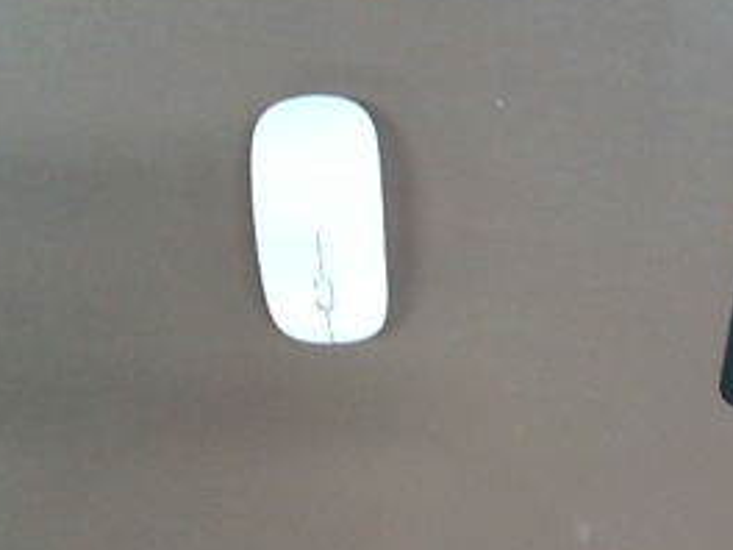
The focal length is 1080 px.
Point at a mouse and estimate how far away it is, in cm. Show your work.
Pixel: (317, 156)
Edges: (312, 95), (324, 342)
Apparent span = sqrt((324 - 312)**2 + (342 - 95)**2) = 247 px
Actual span ~ 11.2 cm
Distance from the camera = focal length * actual span / apparent span = 1080 * 11.2 / 247 = 49.0 cm
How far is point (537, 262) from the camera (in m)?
0.50
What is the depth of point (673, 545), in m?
0.54
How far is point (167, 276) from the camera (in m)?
0.51
